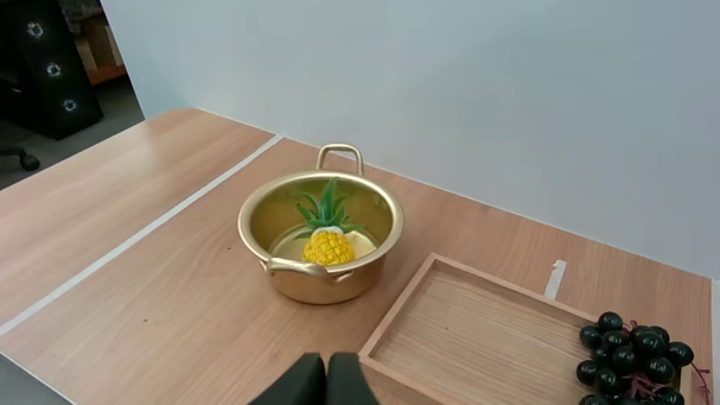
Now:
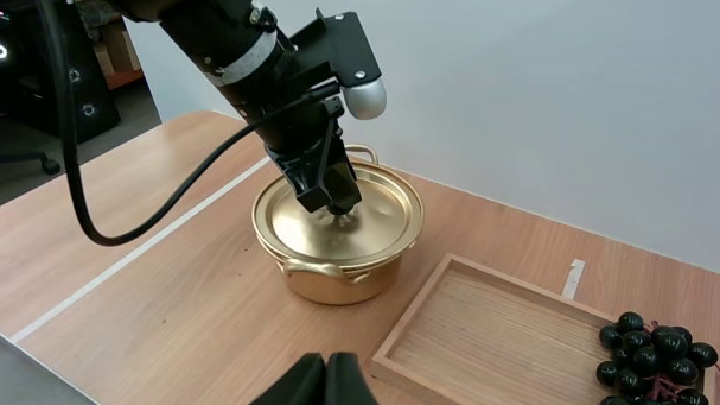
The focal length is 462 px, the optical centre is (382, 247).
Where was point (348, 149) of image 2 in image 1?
[333, 148]
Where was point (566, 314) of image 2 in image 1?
[548, 313]
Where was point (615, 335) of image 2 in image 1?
[595, 334]
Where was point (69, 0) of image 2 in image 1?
out of view
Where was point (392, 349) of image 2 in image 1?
[374, 349]
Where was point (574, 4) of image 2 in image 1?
[557, 7]
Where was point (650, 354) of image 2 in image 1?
[629, 353]
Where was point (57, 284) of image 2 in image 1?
[34, 282]
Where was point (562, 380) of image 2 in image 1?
[543, 379]
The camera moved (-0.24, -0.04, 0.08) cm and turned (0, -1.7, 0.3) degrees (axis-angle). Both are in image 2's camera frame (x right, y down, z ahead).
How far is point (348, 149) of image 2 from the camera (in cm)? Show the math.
Same point in image 1: (333, 148)
Lens distortion: small
Corrected for the turn = (333, 148) rotated by (0, 1.7, -0.3) degrees = (346, 148)
Parallax in x = 346 - 348 = -2 px, too small to triangulate
Depth ≈ 53.9 cm
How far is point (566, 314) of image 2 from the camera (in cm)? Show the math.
Same point in image 1: (548, 313)
Lens distortion: small
Corrected for the turn = (548, 313) rotated by (0, 1.7, -0.3) degrees = (564, 313)
Parallax in x = 564 - 566 = -2 px, too small to triangulate
Depth ≈ 45.2 cm
